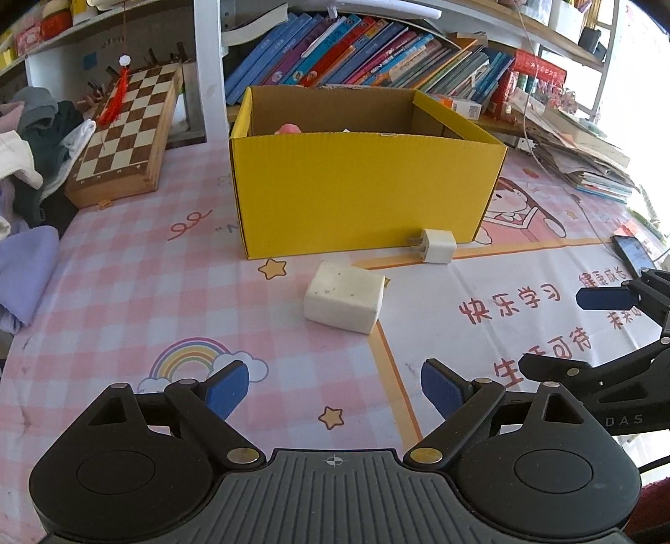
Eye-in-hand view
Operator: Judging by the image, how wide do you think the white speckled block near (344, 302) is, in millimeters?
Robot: 54 millimeters
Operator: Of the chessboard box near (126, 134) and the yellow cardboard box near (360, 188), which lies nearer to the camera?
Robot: the yellow cardboard box
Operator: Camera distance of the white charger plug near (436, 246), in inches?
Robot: 10.9 inches
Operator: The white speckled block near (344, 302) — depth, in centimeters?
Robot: 21.7 centimeters
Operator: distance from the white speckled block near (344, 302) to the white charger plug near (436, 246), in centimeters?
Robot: 11.5 centimeters
